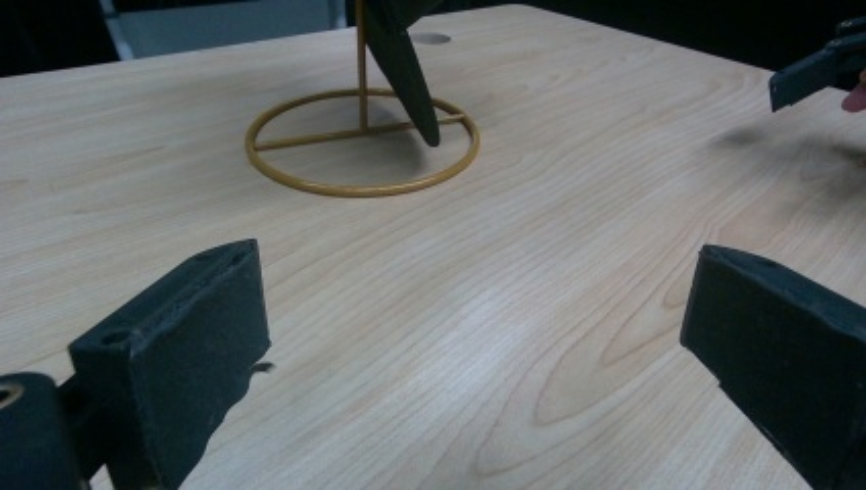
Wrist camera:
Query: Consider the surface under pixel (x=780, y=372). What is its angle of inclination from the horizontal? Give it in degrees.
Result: 90°
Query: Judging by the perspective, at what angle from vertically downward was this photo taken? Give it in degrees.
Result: 51°
